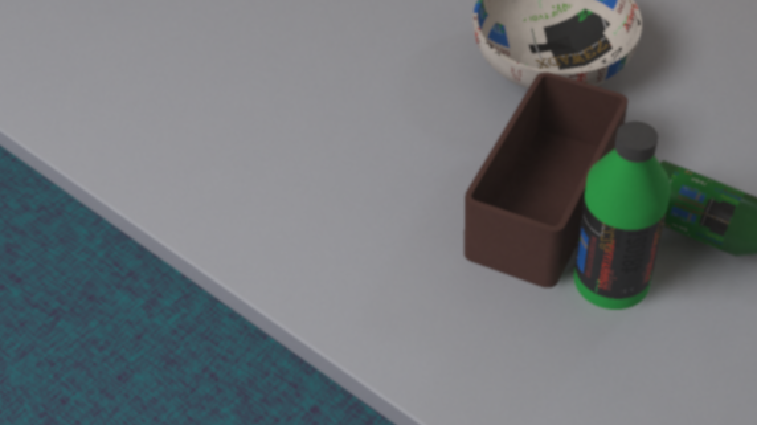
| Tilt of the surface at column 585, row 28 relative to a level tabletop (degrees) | 37 degrees |
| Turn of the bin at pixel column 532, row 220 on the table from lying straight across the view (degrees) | 63 degrees |
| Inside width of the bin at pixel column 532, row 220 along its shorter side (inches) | 3 inches |
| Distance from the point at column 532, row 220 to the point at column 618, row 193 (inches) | 3 inches |
